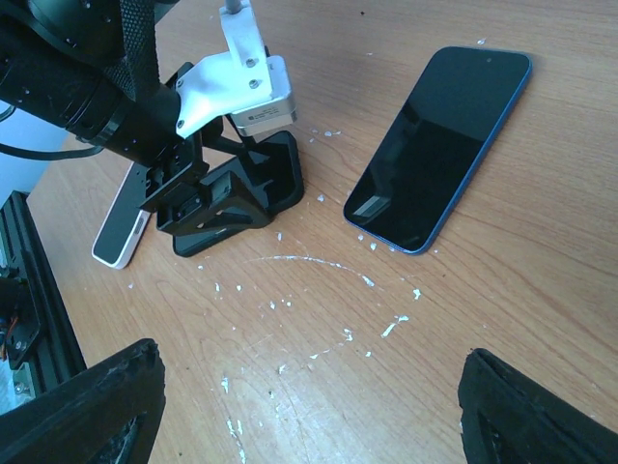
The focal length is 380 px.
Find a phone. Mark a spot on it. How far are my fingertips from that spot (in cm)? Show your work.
Where the fingertips would meet: pixel (314, 359), depth ≈ 9.6 cm
Phone: pixel (438, 139), depth ≈ 25.3 cm
Ahead = object depth − fingertip depth = 25.3 − 9.6 = 15.7 cm
Right of the fingertips ≈ 8.6 cm
Down from the fingertips ≈ -9.3 cm
Straight-line distance = √(ahead² + right² + down²) = √(15.7² + 8.6² + (-9.3)²) = 20.2 cm
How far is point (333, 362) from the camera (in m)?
0.250
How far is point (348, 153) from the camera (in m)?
0.302
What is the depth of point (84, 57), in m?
0.184
